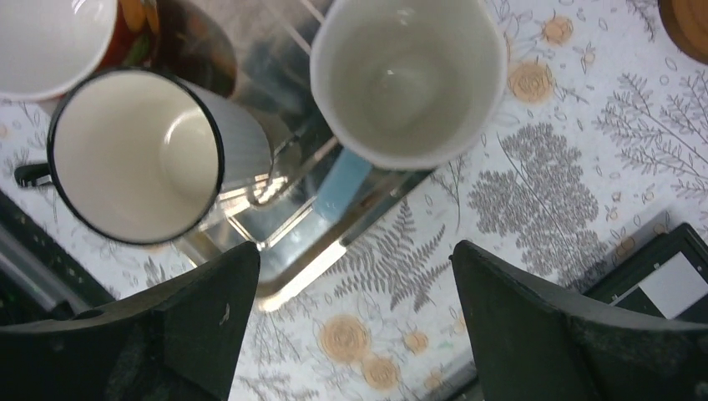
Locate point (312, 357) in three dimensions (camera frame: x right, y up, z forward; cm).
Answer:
(-3.6, -12.3, 29.1)

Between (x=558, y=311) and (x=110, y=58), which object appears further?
(x=110, y=58)

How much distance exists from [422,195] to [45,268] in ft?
1.02

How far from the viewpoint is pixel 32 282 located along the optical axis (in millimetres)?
290

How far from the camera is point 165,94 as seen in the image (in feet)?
0.64

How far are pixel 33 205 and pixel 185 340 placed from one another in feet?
0.96

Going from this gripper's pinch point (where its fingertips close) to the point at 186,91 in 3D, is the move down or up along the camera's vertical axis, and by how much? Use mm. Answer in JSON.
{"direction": "up", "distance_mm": 72}

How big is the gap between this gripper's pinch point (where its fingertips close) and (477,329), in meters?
0.06

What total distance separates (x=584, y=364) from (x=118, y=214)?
212mm

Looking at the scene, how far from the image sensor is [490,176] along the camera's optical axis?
0.874ft

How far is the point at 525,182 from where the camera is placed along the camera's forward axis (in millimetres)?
266

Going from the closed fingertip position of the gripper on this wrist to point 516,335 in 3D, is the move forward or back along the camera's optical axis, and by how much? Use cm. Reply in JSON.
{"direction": "back", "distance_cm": 5.8}

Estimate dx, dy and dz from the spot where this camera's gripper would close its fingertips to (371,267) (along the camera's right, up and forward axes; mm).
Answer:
(11, -30, 130)

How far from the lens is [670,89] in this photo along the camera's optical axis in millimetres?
253

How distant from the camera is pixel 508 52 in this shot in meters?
0.25

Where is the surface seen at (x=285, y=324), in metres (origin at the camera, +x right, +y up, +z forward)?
(-0.057, -0.096, 0.289)

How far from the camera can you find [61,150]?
0.18 meters

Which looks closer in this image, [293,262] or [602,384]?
[602,384]

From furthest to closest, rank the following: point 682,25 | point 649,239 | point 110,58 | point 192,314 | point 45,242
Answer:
point 45,242 → point 649,239 → point 682,25 → point 110,58 → point 192,314

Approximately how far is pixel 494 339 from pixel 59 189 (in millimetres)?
207

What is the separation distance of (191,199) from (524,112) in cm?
25.3

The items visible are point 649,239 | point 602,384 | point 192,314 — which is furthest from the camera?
point 649,239

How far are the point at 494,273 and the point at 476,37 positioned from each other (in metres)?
0.10

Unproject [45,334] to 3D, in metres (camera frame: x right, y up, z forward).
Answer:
(-0.043, -0.018, 0.049)

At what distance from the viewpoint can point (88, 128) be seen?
185 mm

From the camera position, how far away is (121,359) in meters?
0.06

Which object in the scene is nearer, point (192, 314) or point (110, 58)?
point (192, 314)
